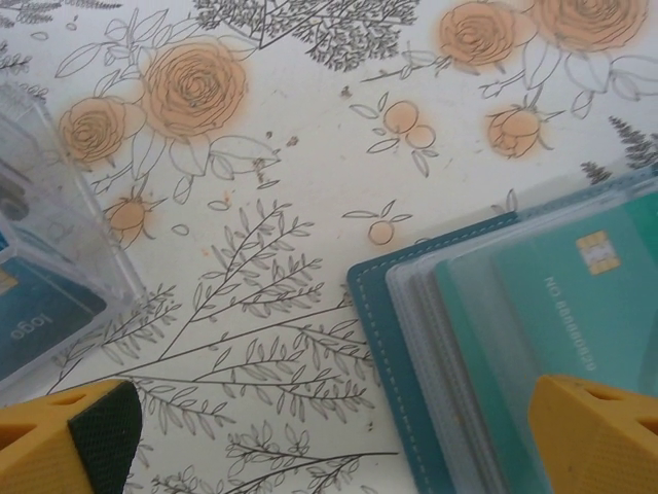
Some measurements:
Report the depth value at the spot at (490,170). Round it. Approximately 0.14 m.
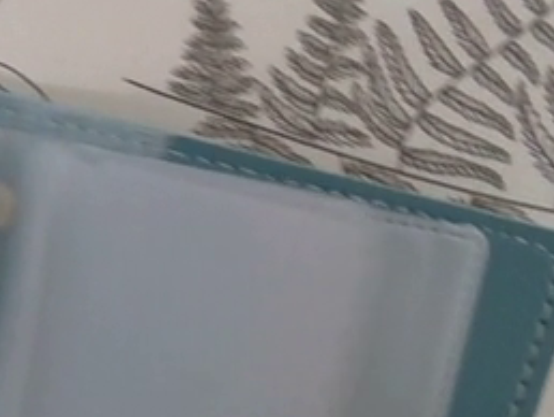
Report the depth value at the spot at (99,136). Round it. Approximately 0.11 m.
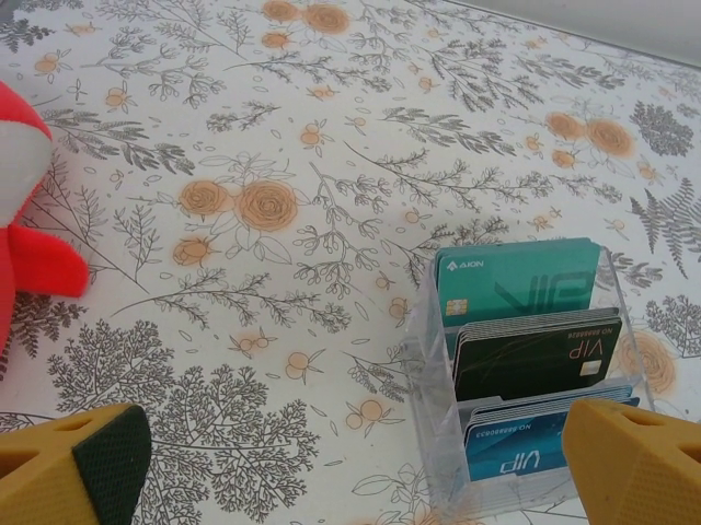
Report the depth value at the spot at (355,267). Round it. Approximately 0.27 m.
